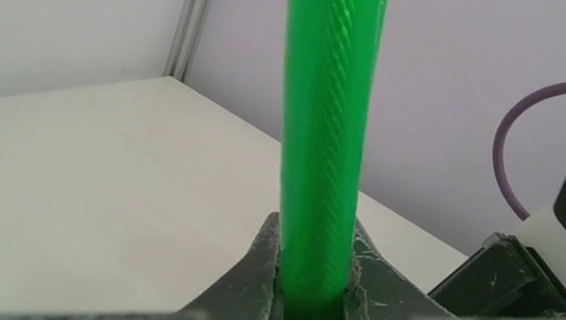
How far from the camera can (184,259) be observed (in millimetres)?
514

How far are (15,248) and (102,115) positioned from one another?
28.5 centimetres

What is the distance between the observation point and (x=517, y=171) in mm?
717

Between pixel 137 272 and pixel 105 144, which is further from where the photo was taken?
pixel 105 144

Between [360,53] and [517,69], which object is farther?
[517,69]

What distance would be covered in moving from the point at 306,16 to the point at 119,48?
0.791 meters

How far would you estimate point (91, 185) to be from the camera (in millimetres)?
565

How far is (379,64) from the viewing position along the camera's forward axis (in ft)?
2.543

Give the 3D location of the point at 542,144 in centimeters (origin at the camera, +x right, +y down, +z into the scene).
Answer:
(35.5, -2.2, 69.3)

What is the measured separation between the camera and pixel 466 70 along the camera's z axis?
0.717 m

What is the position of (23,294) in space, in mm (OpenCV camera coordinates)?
(-196, 103, 415)

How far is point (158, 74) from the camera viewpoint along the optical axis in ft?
2.997

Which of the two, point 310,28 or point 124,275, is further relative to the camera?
point 124,275

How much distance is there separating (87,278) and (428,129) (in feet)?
1.672

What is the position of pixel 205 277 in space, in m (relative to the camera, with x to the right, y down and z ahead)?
(-0.072, 0.111, 0.503)

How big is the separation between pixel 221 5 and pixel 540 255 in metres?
0.754

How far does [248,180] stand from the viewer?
692 mm

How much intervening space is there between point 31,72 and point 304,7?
28.15 inches

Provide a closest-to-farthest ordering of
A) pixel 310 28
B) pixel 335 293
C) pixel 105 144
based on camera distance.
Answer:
pixel 310 28
pixel 335 293
pixel 105 144

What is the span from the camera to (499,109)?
70.9cm

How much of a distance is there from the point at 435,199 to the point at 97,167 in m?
0.475

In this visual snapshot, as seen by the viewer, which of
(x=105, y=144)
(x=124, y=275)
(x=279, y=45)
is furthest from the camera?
(x=279, y=45)

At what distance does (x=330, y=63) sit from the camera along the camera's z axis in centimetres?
7.0
